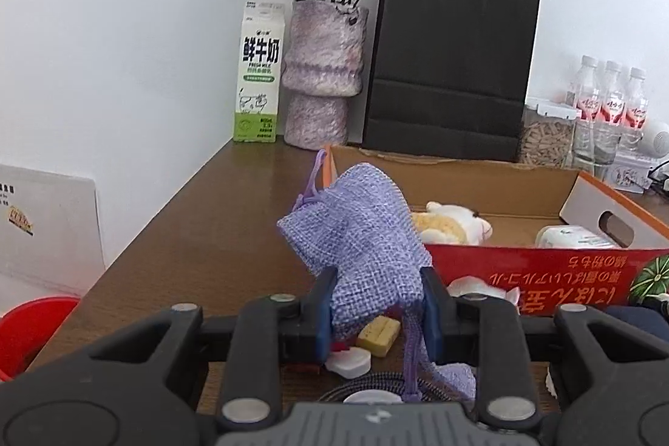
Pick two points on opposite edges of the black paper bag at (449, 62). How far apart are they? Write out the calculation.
Physical size ≈ 25.6 cm
Endpoints: (373, 52), (528, 74)
Apparent size = √((528 − 373)² + (74 − 52)²) = 157 px
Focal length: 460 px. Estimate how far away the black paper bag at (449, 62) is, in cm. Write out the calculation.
Distance from the camera = focal length × physical size ÷ apparent size = 460 × 25.6 ÷ 157 = 75.0 cm
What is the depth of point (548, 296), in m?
0.33
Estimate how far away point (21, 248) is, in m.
0.89
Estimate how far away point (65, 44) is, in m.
0.77
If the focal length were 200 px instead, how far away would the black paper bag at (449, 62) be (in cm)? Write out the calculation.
Distance from the camera = focal length × physical size ÷ apparent size = 200 × 25.6 ÷ 157 = 32.6 cm
